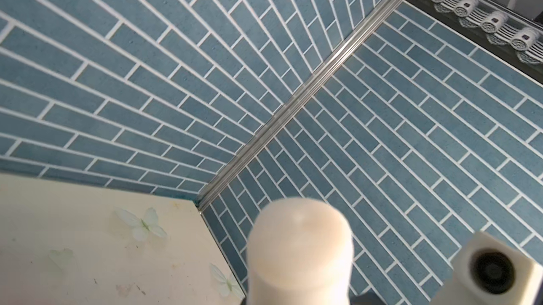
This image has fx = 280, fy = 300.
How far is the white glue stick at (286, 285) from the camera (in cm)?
5.9
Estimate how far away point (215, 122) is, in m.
0.71
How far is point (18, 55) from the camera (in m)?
0.38
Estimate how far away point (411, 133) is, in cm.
71.7
